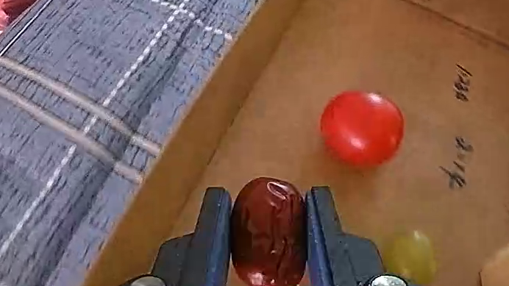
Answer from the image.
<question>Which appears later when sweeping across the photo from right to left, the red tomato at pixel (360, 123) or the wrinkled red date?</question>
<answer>the wrinkled red date</answer>
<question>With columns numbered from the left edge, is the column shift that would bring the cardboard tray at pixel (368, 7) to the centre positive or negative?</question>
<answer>negative</answer>
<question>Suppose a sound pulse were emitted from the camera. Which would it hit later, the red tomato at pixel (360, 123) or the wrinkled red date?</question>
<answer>the red tomato</answer>
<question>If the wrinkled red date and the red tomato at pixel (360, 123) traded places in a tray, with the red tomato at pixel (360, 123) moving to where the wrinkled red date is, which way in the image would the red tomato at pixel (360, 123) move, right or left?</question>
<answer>left</answer>
